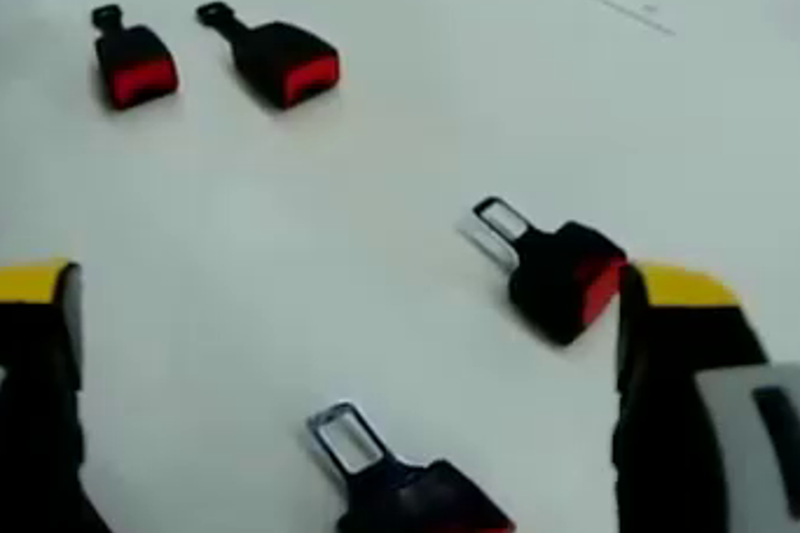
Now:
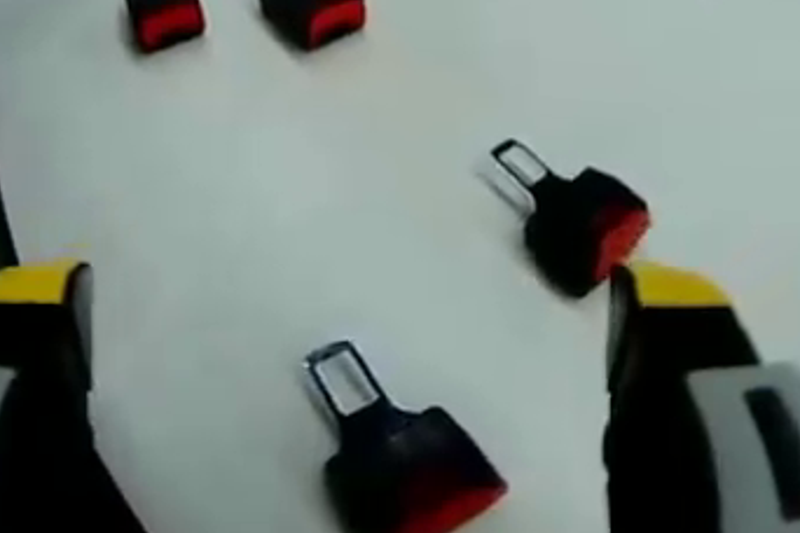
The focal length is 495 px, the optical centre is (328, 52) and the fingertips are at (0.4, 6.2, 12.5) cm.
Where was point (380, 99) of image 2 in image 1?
[357, 158]
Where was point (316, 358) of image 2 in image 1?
[319, 421]
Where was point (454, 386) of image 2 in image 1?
[457, 440]
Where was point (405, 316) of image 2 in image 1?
[400, 375]
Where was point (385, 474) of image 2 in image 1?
[396, 527]
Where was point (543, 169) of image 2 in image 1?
[525, 224]
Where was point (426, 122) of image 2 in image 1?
[405, 181]
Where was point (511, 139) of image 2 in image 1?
[492, 196]
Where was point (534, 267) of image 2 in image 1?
[521, 320]
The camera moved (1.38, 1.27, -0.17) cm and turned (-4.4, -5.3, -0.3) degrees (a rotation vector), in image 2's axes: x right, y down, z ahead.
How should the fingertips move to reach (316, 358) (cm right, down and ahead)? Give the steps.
In image 1: (319, 421)
Lens distortion: large, but it mostly cancels out here
Corrected for the turn = (319, 421) rotated by (4.4, 5.3, 0.3) degrees = (362, 366)
Shift in x = 362 − 316 = 46 px
Pixels from centre = 362 − 328 = 34 px
Depth = (focal length × move right − pixels from centre × move ahead) ÷ shift = (495 × 1.38 − 34 × (-0.17)) ÷ 46 = (683.1 − (-5.78)) ÷ 46 = 688.88 ÷ 46 = 15.0 cm
Right of the camera ≈ -0.4 cm
Down from the camera ≈ 10.8 cm
From the fingertips = (right, down, depth) − fingertips = (-0.4, 10.8, 15.0) − (0.4, 6.2, 12.5) = (-0.8, 4.6, 2.5) cm
Is that point where the fingertips would close? no
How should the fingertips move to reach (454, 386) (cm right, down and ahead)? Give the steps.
In image 1: (457, 440)
Lens distortion: too large to triangulate
Estimated depth ≈ 15.8 cm
Right of the camera ≈ 5.0 cm
Down from the camera ≈ 13.2 cm
From the fingertips = (right, down, depth) − fingertips = (5.0, 13.2, 15.8) − (0.4, 6.2, 12.5) = (4.6, 7.0, 3.3) cm
Is that point where the fingertips would close? no
